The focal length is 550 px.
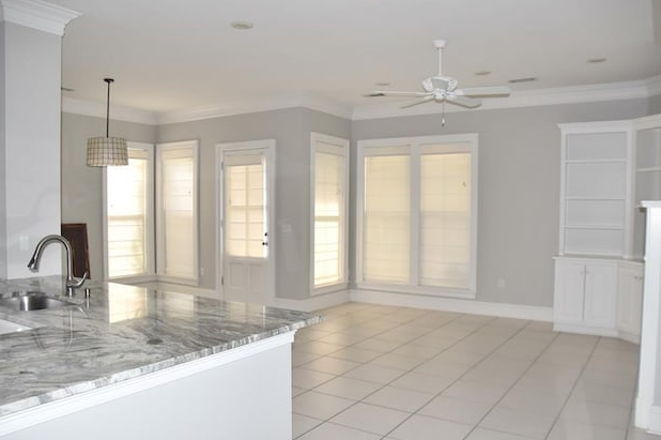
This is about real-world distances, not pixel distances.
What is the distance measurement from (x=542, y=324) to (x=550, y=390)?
2.35m

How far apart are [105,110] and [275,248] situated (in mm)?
3086

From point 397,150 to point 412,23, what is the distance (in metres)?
3.40

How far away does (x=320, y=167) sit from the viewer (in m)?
7.24

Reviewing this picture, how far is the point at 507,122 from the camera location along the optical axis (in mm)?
6770

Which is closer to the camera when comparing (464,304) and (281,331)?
(281,331)

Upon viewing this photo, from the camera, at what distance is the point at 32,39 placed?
12.3ft

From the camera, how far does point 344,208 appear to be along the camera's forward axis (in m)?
7.72

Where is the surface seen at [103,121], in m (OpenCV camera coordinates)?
(-3.15, -1.36, 7.61)

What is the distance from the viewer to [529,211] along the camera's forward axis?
262 inches

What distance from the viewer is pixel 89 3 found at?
3.78 m

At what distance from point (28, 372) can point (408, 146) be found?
6190mm

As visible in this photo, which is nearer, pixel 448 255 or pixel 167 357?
pixel 167 357

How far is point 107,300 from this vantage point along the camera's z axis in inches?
115

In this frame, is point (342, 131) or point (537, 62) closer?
point (537, 62)

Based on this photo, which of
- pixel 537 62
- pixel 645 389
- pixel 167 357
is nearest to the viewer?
pixel 167 357

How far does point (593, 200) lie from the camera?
625cm

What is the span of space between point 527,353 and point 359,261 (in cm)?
303

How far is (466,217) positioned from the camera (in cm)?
702

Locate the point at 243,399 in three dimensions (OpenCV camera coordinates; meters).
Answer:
(-0.35, 0.72, 2.20)

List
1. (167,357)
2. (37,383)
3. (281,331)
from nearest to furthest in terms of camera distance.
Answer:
(37,383) → (167,357) → (281,331)

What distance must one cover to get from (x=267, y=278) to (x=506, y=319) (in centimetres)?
303

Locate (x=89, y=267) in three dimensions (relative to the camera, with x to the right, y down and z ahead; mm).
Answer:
(-3200, 624, 7285)
